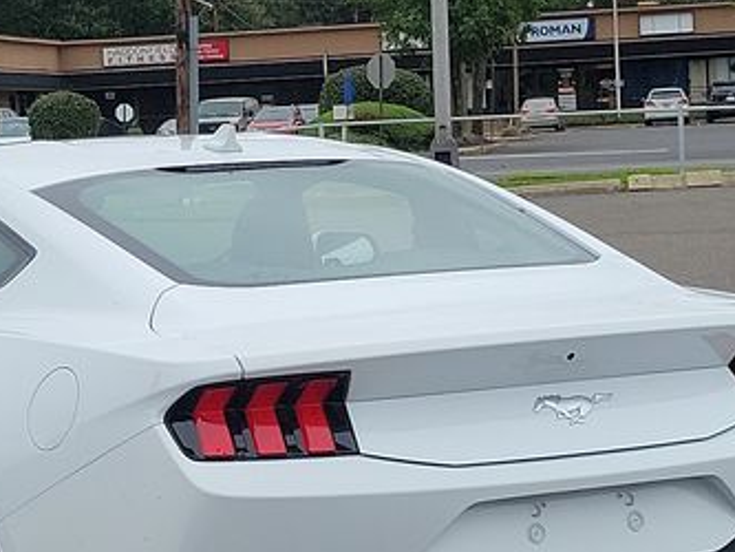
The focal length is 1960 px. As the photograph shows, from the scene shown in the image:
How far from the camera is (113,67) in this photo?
77725mm

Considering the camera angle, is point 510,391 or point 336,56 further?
point 336,56

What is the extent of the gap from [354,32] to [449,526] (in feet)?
242

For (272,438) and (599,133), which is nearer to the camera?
(272,438)

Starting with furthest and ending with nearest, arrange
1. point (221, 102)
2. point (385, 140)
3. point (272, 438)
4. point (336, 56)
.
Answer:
point (336, 56) → point (221, 102) → point (385, 140) → point (272, 438)

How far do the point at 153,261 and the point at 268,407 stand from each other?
27.6 inches

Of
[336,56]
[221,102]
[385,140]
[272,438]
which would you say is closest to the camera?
[272,438]

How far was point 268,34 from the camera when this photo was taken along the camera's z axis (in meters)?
76.9

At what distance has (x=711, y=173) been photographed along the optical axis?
30.6 m

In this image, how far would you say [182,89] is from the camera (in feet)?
121

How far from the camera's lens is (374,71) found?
40.1 meters

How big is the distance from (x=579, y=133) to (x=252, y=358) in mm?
64733

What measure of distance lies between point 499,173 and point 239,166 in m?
29.9

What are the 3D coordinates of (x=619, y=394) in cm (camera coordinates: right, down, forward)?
(53, 25, 415)

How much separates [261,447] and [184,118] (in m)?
33.0

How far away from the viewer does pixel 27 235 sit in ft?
15.3

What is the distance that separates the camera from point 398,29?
75689 mm

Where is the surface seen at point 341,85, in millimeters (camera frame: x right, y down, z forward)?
(-752, -5356, 55422)

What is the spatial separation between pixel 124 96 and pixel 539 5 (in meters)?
16.9

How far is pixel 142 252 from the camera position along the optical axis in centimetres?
449

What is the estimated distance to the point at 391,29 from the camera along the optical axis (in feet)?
249

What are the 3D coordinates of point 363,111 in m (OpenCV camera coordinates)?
(-0.11, -4.01, 48.15)
